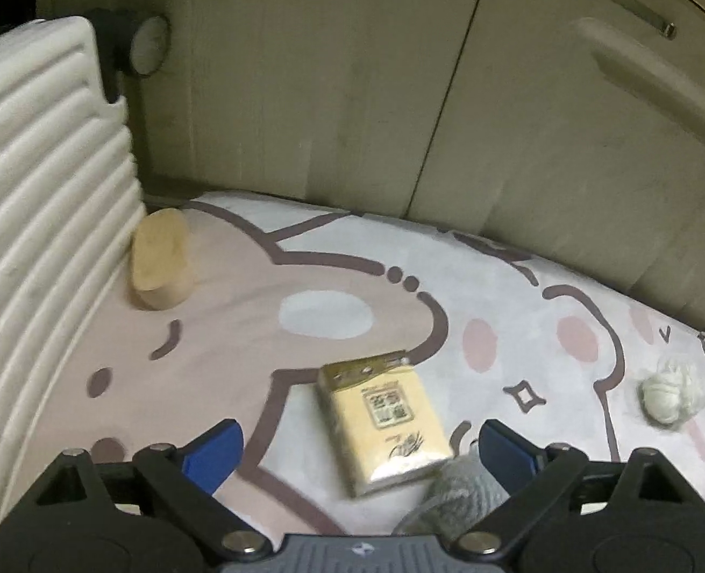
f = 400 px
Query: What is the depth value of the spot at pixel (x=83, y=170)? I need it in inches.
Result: 8.3
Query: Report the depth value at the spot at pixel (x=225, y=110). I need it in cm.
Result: 30.1
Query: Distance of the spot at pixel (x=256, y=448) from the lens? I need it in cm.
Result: 20.9
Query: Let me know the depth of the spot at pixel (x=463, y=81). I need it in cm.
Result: 25.8
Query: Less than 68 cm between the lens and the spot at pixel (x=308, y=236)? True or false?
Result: true
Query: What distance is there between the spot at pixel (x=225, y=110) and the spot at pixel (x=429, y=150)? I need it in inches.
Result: 6.7
